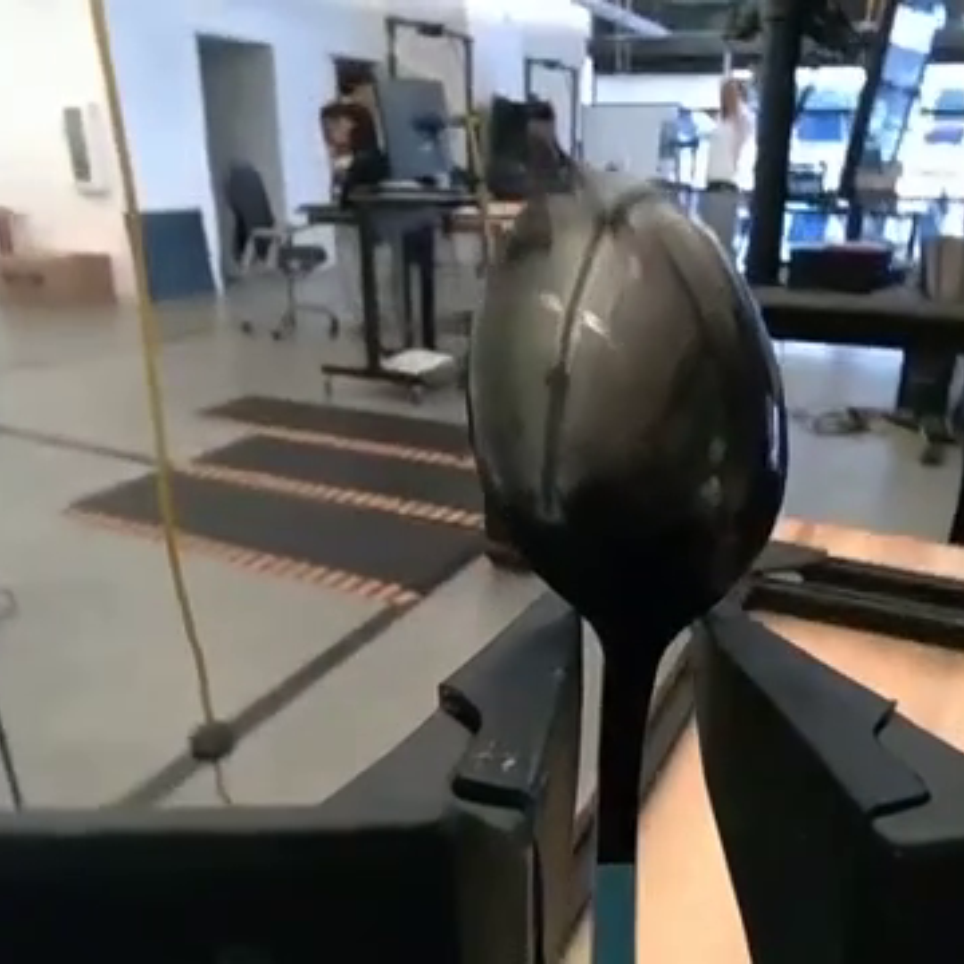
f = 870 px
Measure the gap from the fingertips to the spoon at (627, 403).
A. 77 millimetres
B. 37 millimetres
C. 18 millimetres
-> B
